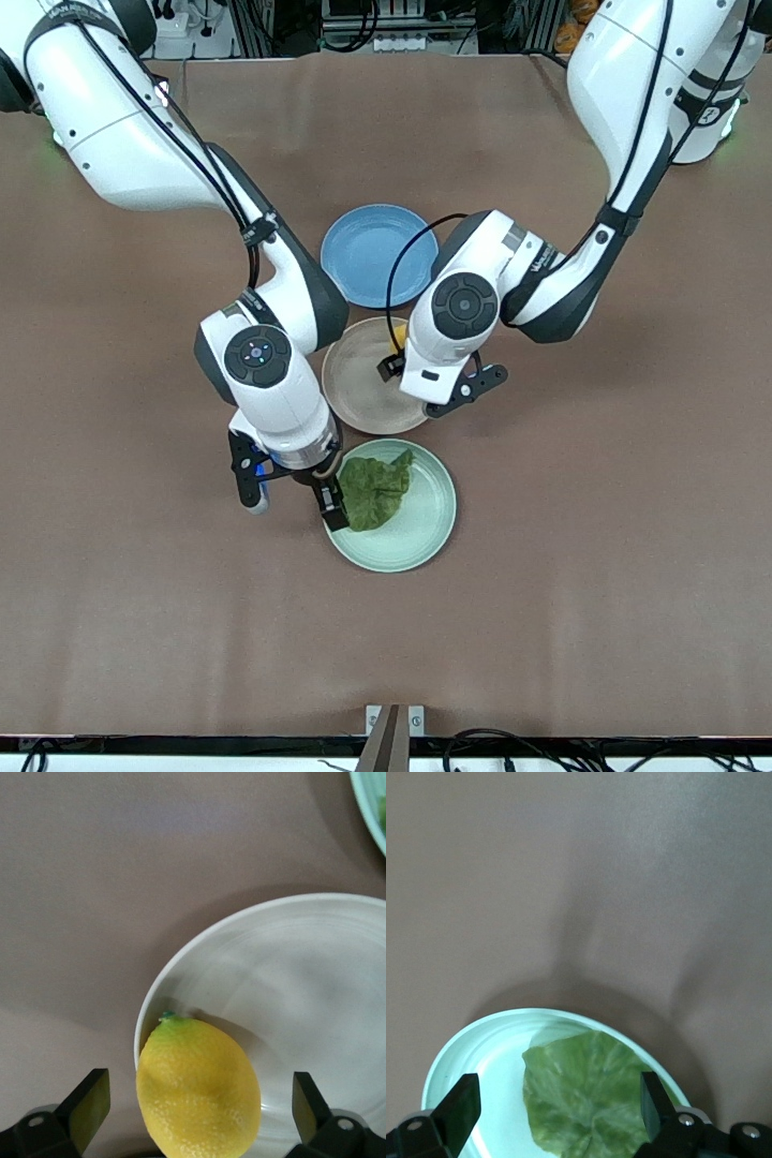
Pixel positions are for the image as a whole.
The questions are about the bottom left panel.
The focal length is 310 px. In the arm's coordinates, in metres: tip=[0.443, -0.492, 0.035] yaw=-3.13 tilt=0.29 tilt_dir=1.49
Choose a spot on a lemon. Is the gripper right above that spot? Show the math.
Lemon: pixel (198, 1091)
Where the gripper would land: (201, 1086)
Gap right in the image ≈ 0.000 m
Gap up in the image ≈ 0.012 m
Image right, in the arm's axes = (cos(yaw), sin(yaw)) = (cos(-3.13), sin(-3.13)) = (-1.000, -0.012)
Image up, in the arm's axes = (-sin(yaw), cos(yaw)) = (0.012, -1.000)
Move = gap right * image right + gap up * image up = 0.000 * (-1.000, -0.012) + 0.012 * (0.012, -1.000) = (0.000, -0.012) m
Goal = tip + move = (0.443, -0.492) + (0.000, -0.012) = (0.443, -0.504) m
Length of the move = sqrt(0.000^2 + (-0.012)^2) = 0.012 m
Lined up (within 0.02 m)? 0.012 < 0.02, so yes
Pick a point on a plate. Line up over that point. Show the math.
Plate: pixel (348, 1013)
Where the gripper would land: (201, 1086)
Gap right in the image ≈ 0.085 m
Gap up in the image ≈ 0.024 m
Image right, in the arm's axes = (cos(yaw), sin(yaw)) = (cos(-3.13), sin(-3.13)) = (-1.000, -0.012)
Image up, in the arm's axes = (-sin(yaw), cos(yaw)) = (0.012, -1.000)
Move = gap right * image right + gap up * image up = 0.085 * (-1.000, -0.012) + 0.024 * (0.012, -1.000) = (-0.085, -0.025) m
Goal = tip + move = (0.443, -0.492) + (-0.085, -0.025) = (0.358, -0.517) m
Length of the move = sqrt((-0.085)^2 + (-0.025)^2) = 0.089 m
Lined up before the move (within 0.02 m)? 0.089 >= 0.02, so no
